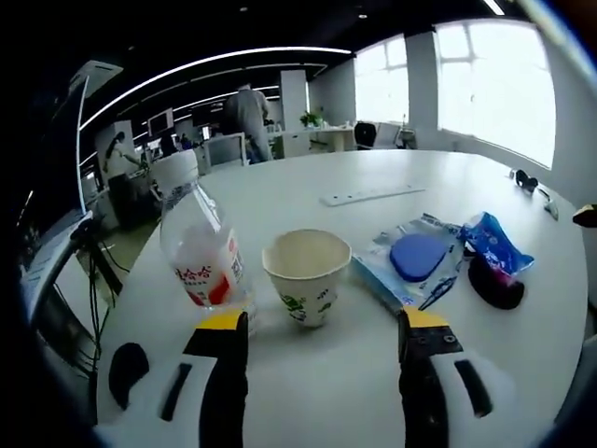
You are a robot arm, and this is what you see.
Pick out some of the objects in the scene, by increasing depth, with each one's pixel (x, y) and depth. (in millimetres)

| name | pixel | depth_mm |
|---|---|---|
| clear plastic bottle | [198, 241] | 112 |
| paper cup | [305, 267] | 195 |
| blue oval object | [414, 258] | 244 |
| white power strip | [334, 200] | 442 |
| black office chair | [365, 133] | 2213 |
| green potted plant | [309, 119] | 3130 |

